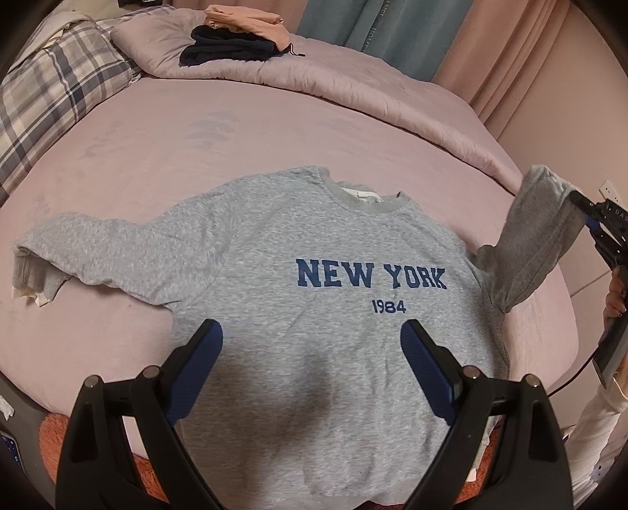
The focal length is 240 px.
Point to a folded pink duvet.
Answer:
(353, 90)

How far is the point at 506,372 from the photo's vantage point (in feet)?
0.819

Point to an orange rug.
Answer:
(51, 443)

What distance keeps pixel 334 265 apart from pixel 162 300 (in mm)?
181

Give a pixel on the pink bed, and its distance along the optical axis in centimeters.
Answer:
(220, 130), 36.2 centimeters

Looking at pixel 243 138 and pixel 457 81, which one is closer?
pixel 243 138

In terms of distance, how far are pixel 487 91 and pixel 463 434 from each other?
177.6 cm

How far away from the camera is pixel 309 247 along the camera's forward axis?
0.888 feet

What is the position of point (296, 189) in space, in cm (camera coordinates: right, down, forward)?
(-2.5, -9.3, 31.6)

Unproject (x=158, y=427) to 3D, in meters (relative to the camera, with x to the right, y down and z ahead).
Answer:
(-0.042, 0.046, 0.043)

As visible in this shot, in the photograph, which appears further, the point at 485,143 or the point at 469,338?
the point at 485,143

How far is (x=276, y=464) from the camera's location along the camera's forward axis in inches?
5.60

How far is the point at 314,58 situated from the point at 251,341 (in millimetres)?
862

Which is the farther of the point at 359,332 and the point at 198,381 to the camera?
the point at 359,332

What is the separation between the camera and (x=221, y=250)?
23.9 cm

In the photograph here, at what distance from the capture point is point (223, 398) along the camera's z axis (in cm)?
16.4

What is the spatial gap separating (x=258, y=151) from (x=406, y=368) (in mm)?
367

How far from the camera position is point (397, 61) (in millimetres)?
938

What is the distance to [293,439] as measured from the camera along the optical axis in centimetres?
15.8

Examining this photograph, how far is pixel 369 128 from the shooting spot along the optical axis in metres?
0.523

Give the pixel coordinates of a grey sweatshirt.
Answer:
(322,298)

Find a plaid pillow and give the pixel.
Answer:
(47, 98)
